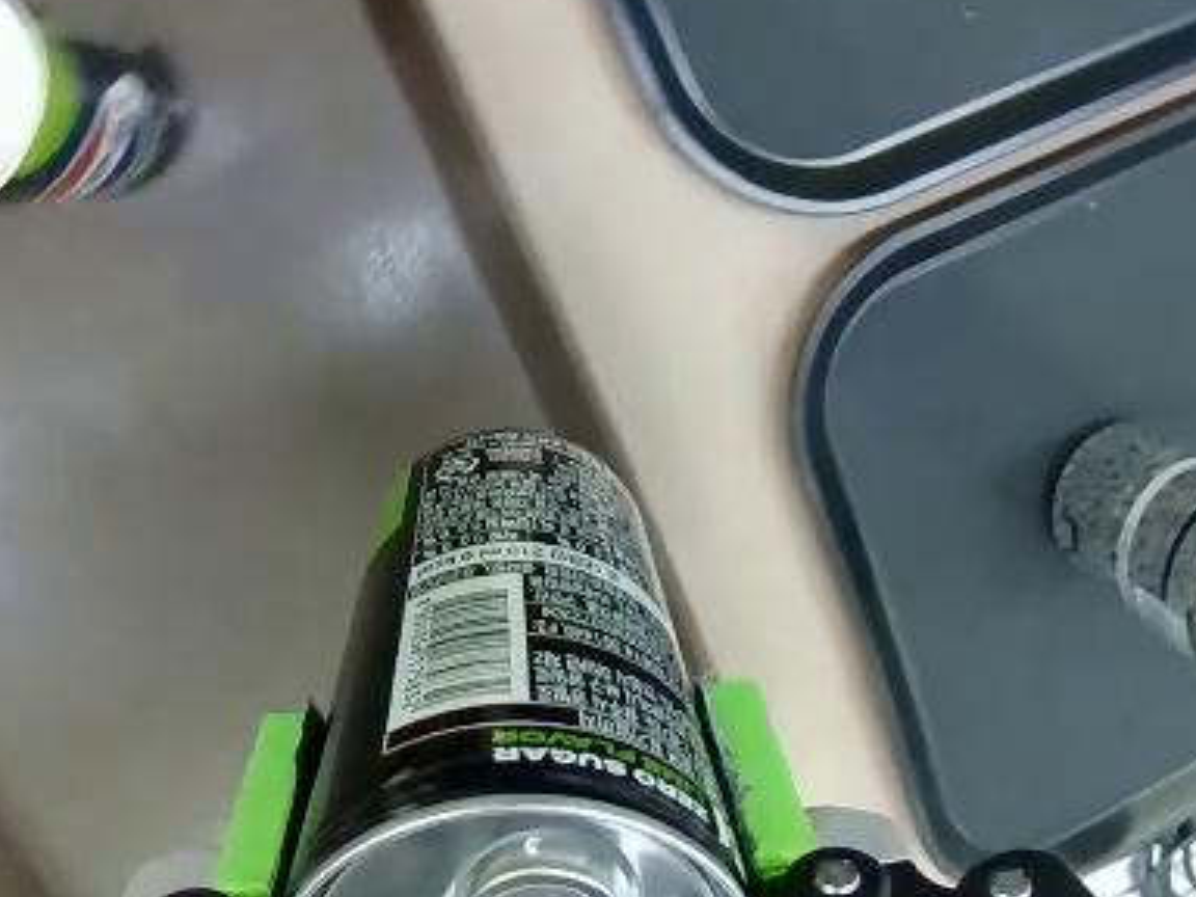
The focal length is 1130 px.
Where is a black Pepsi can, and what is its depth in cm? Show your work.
Pixel: (515, 621)
Opposite edges: (316, 777), (717, 777)
Size in pixels = 717 - 316 = 401 px
True size ~ 4.5 cm
Distance = focal length * true size / size in pixels = 1130 * 4.5 / 401 = 12.7 cm
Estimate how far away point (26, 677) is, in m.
0.378
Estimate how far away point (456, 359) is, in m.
0.342
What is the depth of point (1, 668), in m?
0.377
